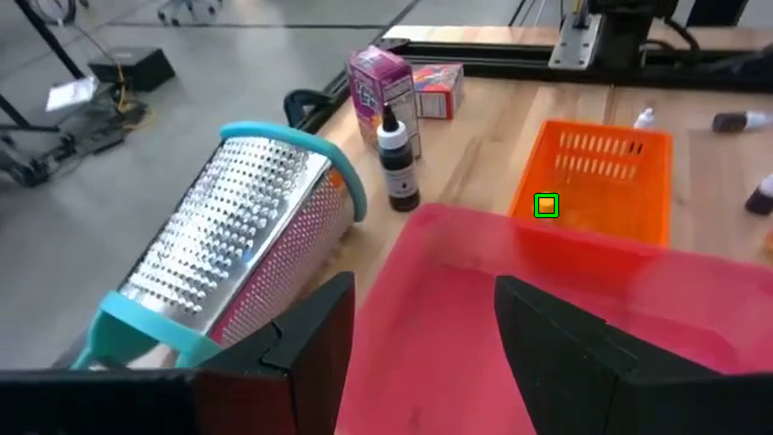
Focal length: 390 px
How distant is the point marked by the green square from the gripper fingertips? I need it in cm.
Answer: 23.2 centimeters.
